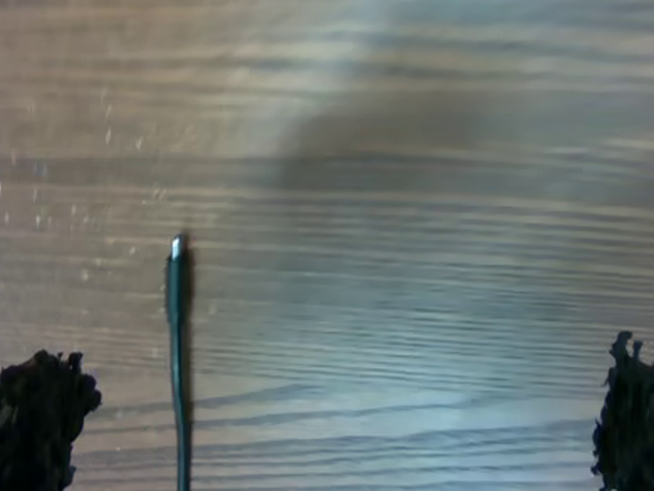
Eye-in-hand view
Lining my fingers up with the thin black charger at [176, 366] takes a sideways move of 6.9 cm left.
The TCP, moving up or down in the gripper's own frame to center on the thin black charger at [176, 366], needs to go 8.4 cm down.
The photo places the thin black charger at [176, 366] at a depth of 21.7 cm.
